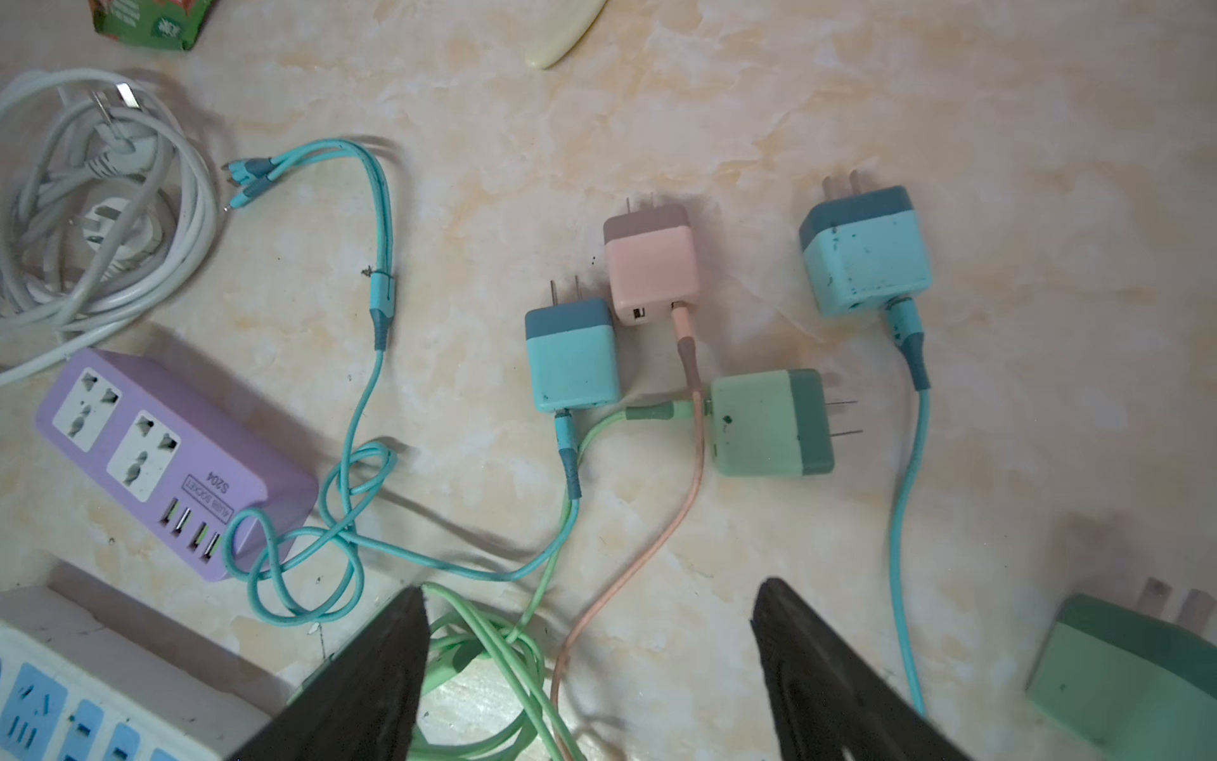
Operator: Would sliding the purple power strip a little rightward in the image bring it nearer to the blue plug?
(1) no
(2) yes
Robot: 2
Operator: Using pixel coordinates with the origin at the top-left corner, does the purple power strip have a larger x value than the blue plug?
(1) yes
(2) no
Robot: 2
